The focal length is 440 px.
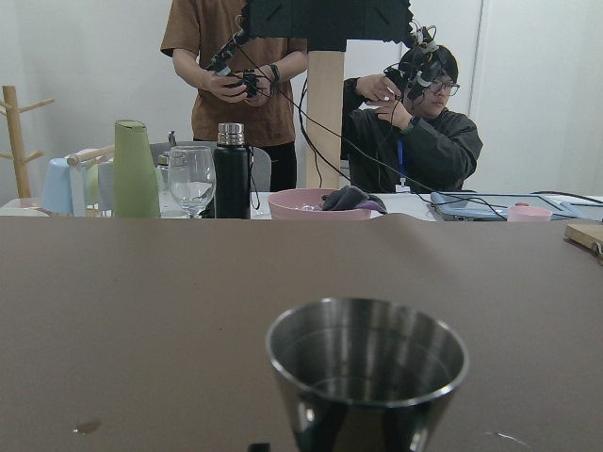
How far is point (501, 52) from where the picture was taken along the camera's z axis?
244.0cm

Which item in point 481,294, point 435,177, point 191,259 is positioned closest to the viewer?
point 481,294

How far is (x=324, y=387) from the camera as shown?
12.3 centimetres

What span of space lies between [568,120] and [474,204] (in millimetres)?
1952

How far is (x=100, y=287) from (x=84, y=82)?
228.8 centimetres

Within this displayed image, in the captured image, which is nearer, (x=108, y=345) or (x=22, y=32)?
(x=108, y=345)

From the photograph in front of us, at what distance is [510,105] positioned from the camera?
253.1 centimetres

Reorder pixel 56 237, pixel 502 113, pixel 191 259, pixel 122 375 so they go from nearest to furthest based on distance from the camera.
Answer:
pixel 122 375 < pixel 191 259 < pixel 56 237 < pixel 502 113

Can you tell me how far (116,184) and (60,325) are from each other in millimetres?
376

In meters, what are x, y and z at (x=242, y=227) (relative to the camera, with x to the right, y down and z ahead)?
(-0.082, -0.002, 0.601)

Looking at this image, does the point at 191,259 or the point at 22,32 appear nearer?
the point at 191,259

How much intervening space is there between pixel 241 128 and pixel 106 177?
0.255 meters

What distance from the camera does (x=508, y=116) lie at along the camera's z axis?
8.357 ft

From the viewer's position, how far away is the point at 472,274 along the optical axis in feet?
1.494

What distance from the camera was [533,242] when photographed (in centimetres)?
56.6

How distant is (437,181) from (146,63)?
170.6 cm

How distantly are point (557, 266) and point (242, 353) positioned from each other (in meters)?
0.370

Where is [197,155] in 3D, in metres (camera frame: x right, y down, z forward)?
(-0.163, -0.113, 0.681)

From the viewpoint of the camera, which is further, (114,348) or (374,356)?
(114,348)

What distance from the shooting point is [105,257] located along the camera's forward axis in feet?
1.575

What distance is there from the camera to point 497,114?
2.543 metres

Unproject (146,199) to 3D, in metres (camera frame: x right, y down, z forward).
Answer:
(-0.244, -0.046, 0.687)

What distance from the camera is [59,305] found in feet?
1.211
